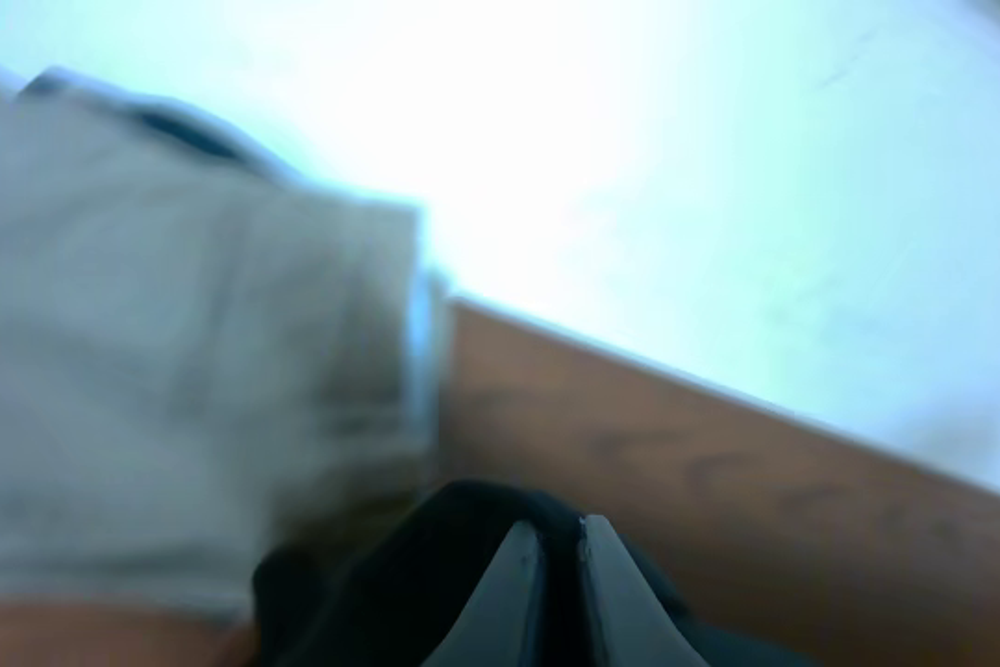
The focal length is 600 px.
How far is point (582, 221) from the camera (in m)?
0.446
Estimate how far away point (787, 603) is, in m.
0.499
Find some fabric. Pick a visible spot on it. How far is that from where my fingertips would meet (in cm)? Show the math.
Where the fingertips would meet: at (555, 547), depth: about 9.5 cm
Fabric: at (206, 302), depth: about 31.9 cm
Ahead = object depth - fingertip depth = 31.9 - 9.5 = 22.4 cm
Right of the fingertips: about -18.9 cm
Down from the fingertips: about -5.1 cm
Distance = sqrt(ahead^2 + right^2 + down^2) = sqrt(22.4^2 + (-18.9)^2 + (-5.1)^2) = 29.7 cm
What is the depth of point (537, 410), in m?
0.495
